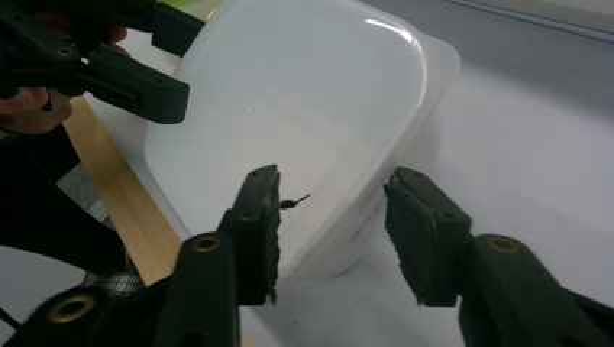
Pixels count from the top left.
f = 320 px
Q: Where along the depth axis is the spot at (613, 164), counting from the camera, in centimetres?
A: I'd say 14.4 centimetres.
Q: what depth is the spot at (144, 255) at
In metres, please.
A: 0.236 metres or so.
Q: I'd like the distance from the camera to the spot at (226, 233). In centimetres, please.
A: I'd say 7.2 centimetres.
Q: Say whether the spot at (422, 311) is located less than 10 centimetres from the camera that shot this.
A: no
